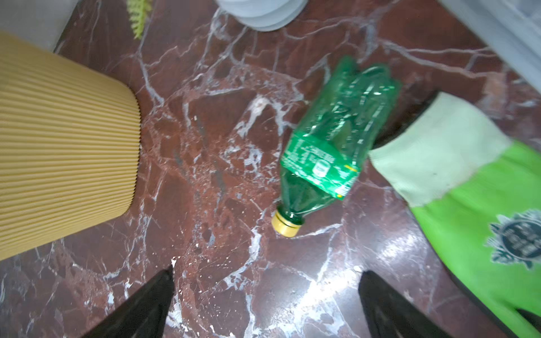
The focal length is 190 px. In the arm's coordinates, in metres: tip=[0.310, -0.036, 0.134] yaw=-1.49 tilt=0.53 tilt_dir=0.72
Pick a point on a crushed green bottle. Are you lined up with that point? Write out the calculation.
Crushed green bottle: pixel (337, 130)
Spot straight below the gripper: (294, 219)
Offset right in the image: about 0.037 m
Offset up in the image: about 0.078 m
Image right, in the arm's axes = (cos(yaw), sin(yaw)) = (cos(-1.49), sin(-1.49)) = (0.081, -0.997)
Image up, in the arm's axes = (-sin(yaw), cos(yaw)) = (0.997, 0.081)
Move = offset right * image right + offset up * image up = 0.037 * (0.081, -0.997) + 0.078 * (0.997, 0.081) = (0.081, -0.031) m
Goal = tip + move = (0.310, -0.036) + (0.081, -0.031) = (0.391, -0.067) m
Length of the move = sqrt(0.081^2 + (-0.031)^2) = 0.087 m
Lined up (within 0.02 m)? 0.087 >= 0.02, so no
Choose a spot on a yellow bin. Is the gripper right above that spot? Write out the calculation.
Yellow bin: pixel (70, 115)
Spot straight below the gripper: (294, 219)
Offset right in the image: about -0.221 m
Offset up in the image: about 0.099 m
Image right, in the arm's axes = (cos(yaw), sin(yaw)) = (cos(-1.49), sin(-1.49)) = (0.081, -0.997)
Image up, in the arm's axes = (-sin(yaw), cos(yaw)) = (0.997, 0.081)
Move = offset right * image right + offset up * image up = -0.221 * (0.081, -0.997) + 0.099 * (0.997, 0.081) = (0.081, 0.228) m
Goal = tip + move = (0.310, -0.036) + (0.081, 0.228) = (0.391, 0.192) m
Length of the move = sqrt(0.081^2 + 0.228^2) = 0.242 m
Lined up (within 0.02 m)? 0.242 >= 0.02, so no
